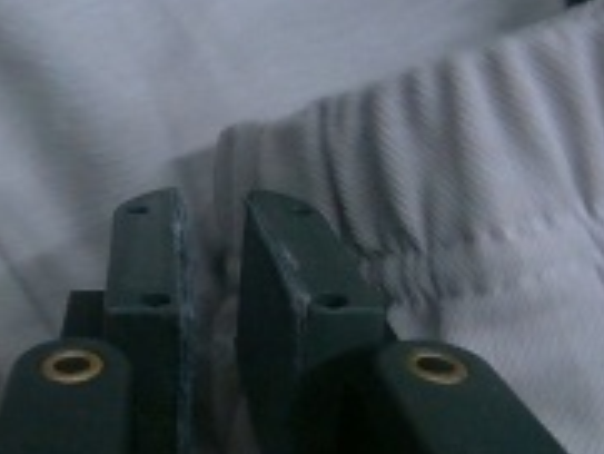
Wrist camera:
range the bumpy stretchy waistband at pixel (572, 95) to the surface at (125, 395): 9.0 centimeters
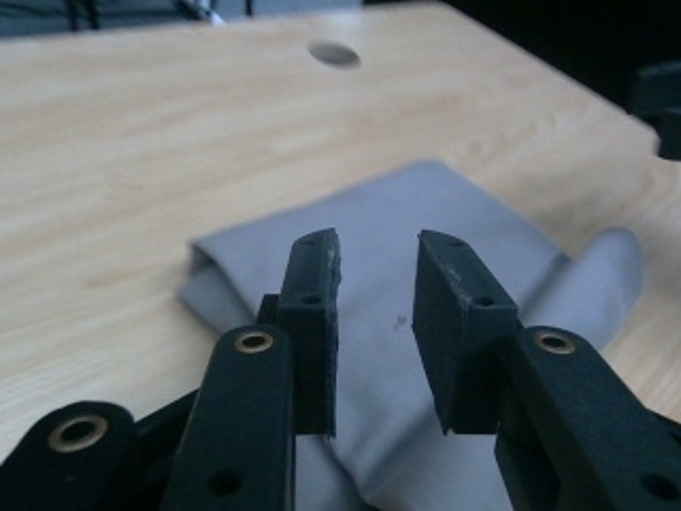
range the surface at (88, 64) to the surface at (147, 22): 155.1 centimeters
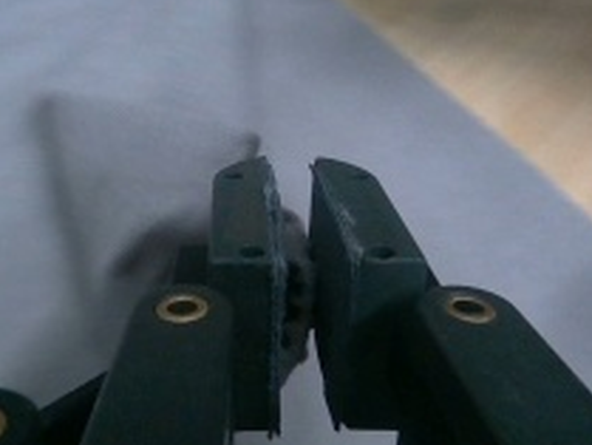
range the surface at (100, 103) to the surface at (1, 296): 6.0 centimeters
